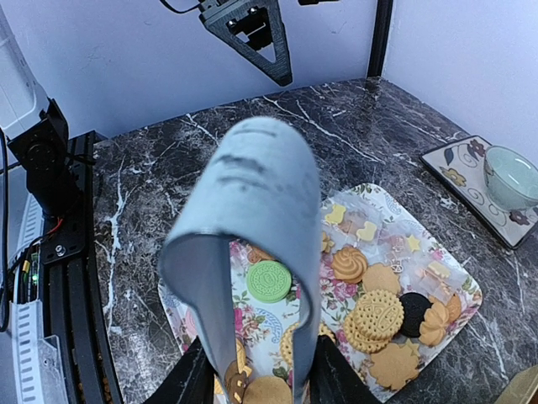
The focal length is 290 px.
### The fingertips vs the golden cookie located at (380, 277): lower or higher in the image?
lower

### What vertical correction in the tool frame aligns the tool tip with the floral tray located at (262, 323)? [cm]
12.2 down

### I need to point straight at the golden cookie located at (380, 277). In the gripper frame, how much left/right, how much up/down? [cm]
11.7 right, 9.1 down

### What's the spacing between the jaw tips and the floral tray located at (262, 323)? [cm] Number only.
16.8

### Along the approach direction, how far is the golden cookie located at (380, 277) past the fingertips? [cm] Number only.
14.3

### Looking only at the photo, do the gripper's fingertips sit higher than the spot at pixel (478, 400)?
yes

